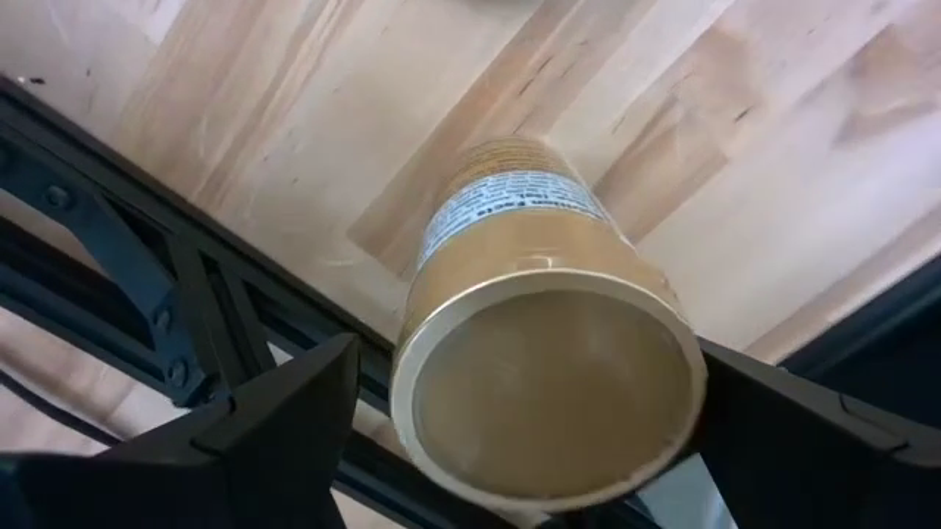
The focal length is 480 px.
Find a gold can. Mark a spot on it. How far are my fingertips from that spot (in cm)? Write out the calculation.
Where the fingertips would meet: at (519, 352), depth ≈ 11.0 cm
Gold can: at (507, 221), depth ≈ 9.3 cm
Ahead = object depth - fingertip depth = 9.3 - 11.0 = -1.7 cm
Right of the fingertips ≈ -0.4 cm
Down from the fingertips ≈ -2.9 cm
Distance = √(ahead² + right² + down²) = √((-1.7)² + (-0.4)² + (-2.9)²) = 3.4 cm
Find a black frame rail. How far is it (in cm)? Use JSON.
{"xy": [178, 296], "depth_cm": 15.1}
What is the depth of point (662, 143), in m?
0.174
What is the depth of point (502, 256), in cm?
8.1
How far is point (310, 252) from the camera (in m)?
0.194
